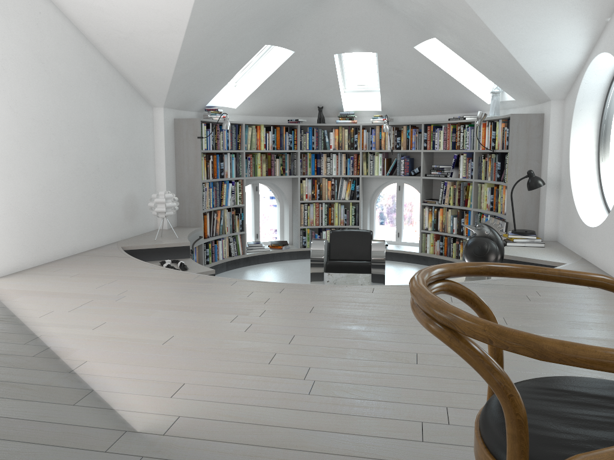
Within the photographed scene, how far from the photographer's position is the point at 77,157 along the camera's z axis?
496 cm

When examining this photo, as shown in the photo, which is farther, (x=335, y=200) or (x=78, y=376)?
(x=335, y=200)

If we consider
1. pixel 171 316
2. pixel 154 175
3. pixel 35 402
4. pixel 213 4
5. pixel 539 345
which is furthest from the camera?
pixel 154 175

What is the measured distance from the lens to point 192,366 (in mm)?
2382

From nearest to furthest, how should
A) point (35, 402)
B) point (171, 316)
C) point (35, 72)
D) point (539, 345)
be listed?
1. point (539, 345)
2. point (35, 402)
3. point (171, 316)
4. point (35, 72)

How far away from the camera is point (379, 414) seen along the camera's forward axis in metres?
1.95

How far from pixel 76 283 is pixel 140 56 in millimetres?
2524

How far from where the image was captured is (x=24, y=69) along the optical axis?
14.0 ft

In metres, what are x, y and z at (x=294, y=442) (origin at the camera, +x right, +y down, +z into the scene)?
(-0.04, 0.76, 1.76)

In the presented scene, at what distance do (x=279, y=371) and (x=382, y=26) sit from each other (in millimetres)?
5176

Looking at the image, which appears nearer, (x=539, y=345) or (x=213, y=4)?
(x=539, y=345)

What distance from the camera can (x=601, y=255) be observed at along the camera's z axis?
4.31 metres

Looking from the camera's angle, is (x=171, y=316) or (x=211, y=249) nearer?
(x=171, y=316)

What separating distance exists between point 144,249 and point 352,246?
7.68 ft

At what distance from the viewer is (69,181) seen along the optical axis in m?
4.87

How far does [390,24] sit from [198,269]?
367 cm

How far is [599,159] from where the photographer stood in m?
5.18

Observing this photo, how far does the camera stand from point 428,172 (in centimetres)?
771

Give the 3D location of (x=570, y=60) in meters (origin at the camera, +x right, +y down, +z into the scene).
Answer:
(2.38, -1.39, 4.81)

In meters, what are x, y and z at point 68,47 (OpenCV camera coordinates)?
(-2.15, -1.51, 4.80)

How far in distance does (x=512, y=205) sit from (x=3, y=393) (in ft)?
15.7

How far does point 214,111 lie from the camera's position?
7065mm

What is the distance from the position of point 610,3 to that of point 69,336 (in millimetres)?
4410
